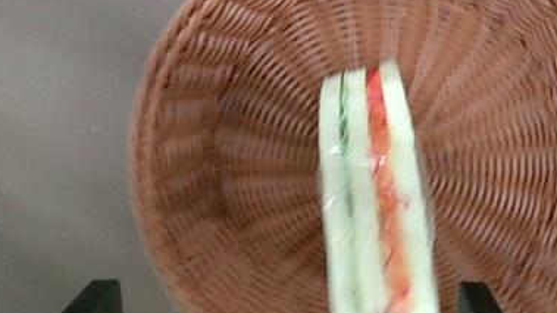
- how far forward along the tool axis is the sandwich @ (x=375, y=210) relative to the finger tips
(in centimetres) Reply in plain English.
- Projected onto the approach axis, the distance from the fingertips to the sandwich @ (x=375, y=210) comes to 11.7cm.
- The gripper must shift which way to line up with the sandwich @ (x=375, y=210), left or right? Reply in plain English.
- Horizontally, the sandwich @ (x=375, y=210) is offset from the gripper to the right.
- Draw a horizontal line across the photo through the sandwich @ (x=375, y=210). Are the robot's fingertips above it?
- No.
